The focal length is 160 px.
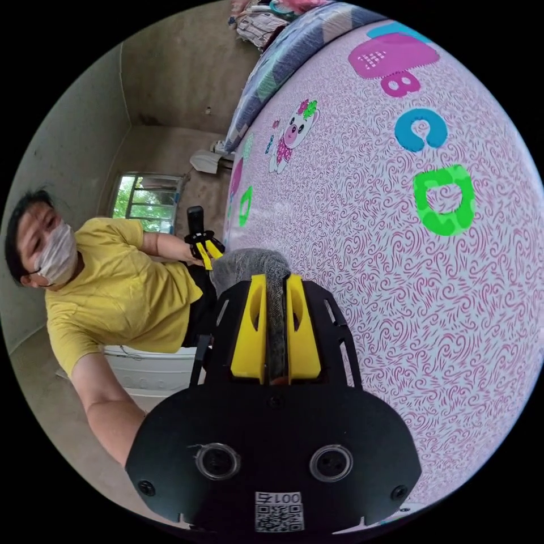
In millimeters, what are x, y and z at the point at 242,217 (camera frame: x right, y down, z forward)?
(-78, -152, 378)

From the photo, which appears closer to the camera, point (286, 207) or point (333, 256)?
point (333, 256)

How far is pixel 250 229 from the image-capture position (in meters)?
0.323

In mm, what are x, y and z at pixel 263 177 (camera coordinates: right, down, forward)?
(-20, -200, 279)

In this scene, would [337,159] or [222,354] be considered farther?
[337,159]

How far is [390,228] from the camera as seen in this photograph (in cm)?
8.6

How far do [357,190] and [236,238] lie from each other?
352 mm

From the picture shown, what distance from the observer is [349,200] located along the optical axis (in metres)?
0.115

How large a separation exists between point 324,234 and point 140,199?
3764 mm

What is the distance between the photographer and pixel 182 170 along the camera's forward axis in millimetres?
2483

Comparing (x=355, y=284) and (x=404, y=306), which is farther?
(x=355, y=284)

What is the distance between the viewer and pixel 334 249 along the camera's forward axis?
0.132 metres

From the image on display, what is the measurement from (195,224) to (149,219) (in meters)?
3.204

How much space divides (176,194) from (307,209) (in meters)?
3.474

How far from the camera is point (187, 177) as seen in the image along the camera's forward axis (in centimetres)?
255.1

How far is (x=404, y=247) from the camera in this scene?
0.257 ft

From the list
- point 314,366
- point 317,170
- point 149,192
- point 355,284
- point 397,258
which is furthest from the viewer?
point 149,192

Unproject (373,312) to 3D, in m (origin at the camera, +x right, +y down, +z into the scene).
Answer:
(0.069, 0.024, 0.097)

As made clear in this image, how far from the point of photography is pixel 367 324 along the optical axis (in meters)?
0.100

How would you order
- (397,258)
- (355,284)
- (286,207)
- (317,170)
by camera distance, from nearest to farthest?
(397,258)
(355,284)
(317,170)
(286,207)

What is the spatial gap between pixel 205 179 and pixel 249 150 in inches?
122.31

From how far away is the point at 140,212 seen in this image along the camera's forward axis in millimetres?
2343

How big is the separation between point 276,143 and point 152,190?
140.18 inches
